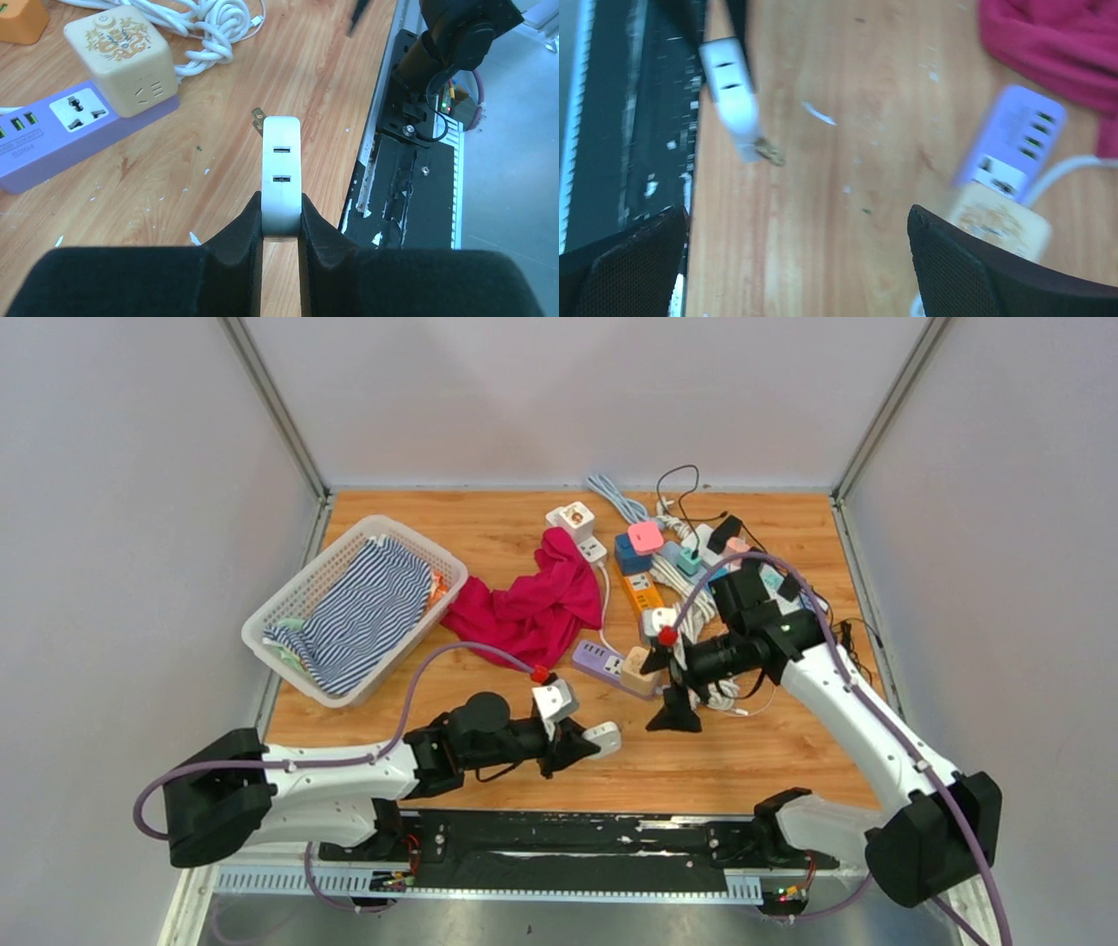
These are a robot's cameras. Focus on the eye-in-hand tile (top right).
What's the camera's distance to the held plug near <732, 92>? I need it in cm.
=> 17.3 cm.
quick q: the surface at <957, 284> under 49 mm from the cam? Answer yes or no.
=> No.
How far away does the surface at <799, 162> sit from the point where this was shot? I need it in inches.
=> 12.8 in.
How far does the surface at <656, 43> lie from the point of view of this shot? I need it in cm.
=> 34.5 cm.
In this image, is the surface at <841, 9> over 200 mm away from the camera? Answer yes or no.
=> Yes.
